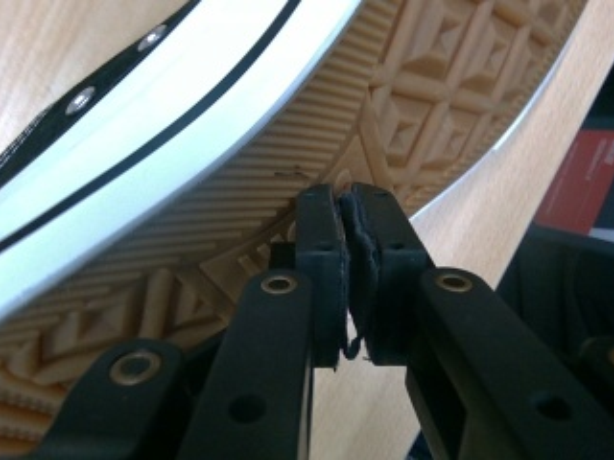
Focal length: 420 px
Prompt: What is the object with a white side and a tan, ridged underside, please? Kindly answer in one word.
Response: Shoe

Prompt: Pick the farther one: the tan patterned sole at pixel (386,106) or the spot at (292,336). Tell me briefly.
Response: That would be the tan patterned sole at pixel (386,106).

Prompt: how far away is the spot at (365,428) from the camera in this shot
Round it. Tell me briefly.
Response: 6 inches.

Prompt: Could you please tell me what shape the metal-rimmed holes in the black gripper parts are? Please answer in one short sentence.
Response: The metal-rimmed holes are round.

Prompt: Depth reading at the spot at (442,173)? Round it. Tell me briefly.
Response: It's roughly 5 inches from the lens.

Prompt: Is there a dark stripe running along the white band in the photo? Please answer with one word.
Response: Yes

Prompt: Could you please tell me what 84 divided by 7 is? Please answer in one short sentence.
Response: 84 divided by 7 is 12.

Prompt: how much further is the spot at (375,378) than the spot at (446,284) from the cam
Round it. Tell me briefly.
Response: That's about 3 inches.

